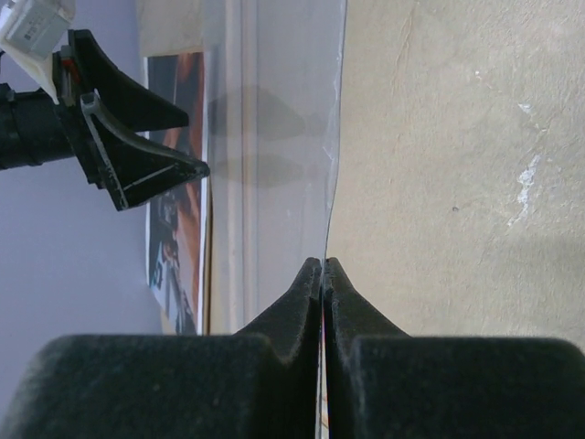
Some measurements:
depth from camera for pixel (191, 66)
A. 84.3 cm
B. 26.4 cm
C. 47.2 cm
C
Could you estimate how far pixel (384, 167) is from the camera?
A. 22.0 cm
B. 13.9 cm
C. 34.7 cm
A
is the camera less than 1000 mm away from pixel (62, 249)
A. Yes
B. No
A
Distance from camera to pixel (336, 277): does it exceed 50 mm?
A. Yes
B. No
A
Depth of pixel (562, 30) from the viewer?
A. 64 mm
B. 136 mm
B
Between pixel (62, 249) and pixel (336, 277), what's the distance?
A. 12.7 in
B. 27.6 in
B
